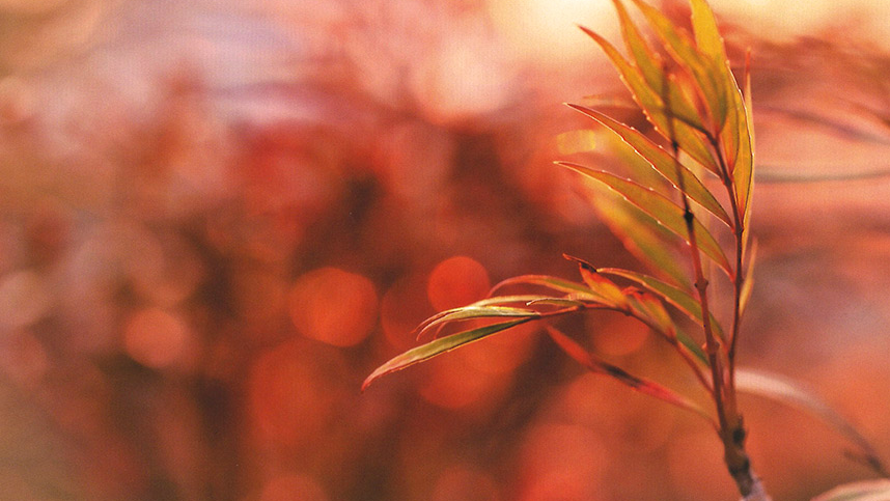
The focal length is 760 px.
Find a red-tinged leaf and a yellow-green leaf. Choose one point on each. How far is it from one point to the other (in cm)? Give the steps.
Red-tinged leaf: pixel (440, 348), depth ≈ 19.0 cm
Yellow-green leaf: pixel (658, 212), depth ≈ 20.4 cm
Offset in the image plane ≈ 6.8 cm
Depth offset = 20.4 - 19.0 = 1.4 cm
Total distance = √(offset in the image plane² + depth offset²) = √(6.8² + 1.4²) = 6.9 cm
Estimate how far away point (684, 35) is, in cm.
17.1
